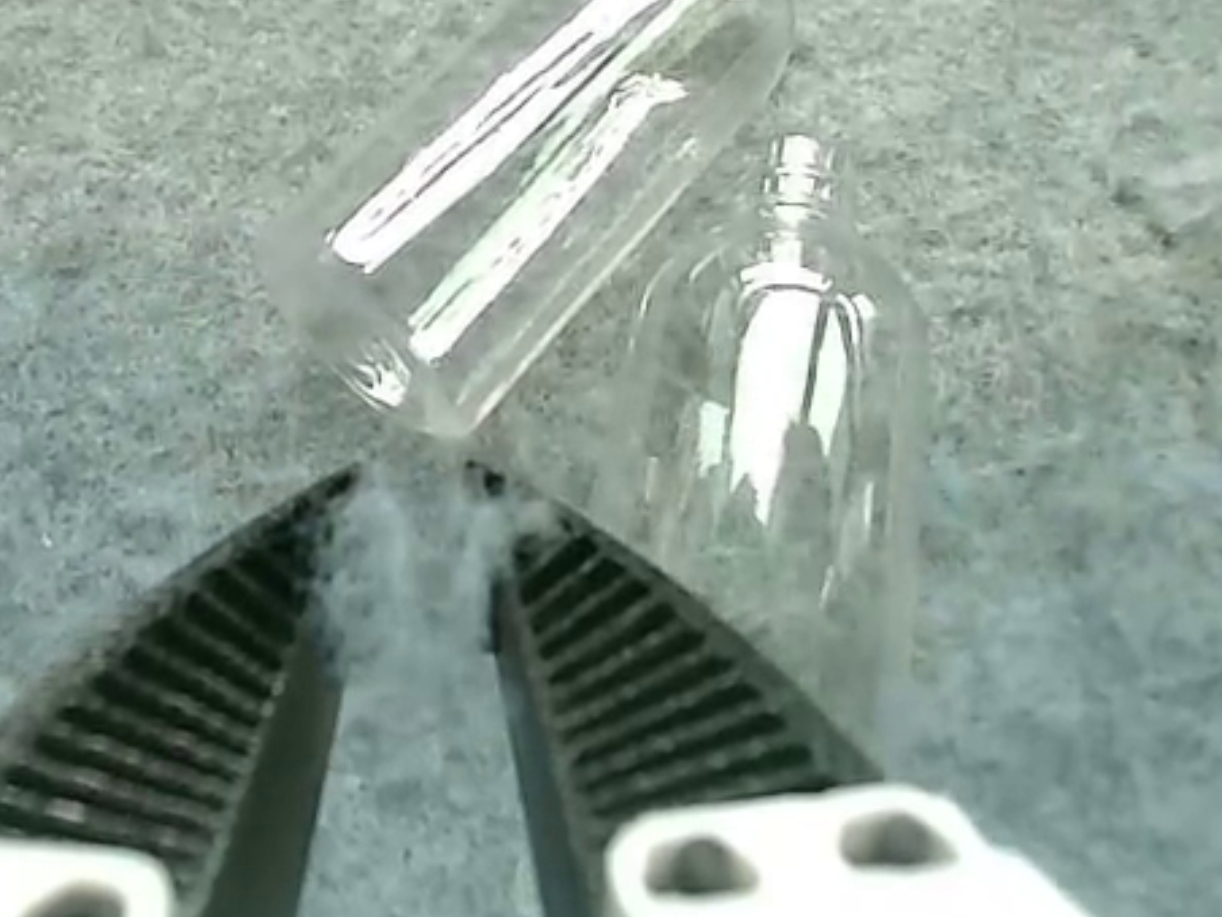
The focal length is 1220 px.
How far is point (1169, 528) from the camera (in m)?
0.182
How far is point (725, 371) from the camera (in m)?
0.196
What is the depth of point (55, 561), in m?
0.184
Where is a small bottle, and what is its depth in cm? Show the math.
Pixel: (766, 455)
Edge pixels: (618, 427), (920, 447)
Span in pixels = sqrt((920 - 618)^2 + (447 - 427)^2) = 303 px
Actual span ≈ 4.6 cm
Depth = focal length * actual span / span in pixels = 1220 * 4.6 / 303 = 18.5 cm
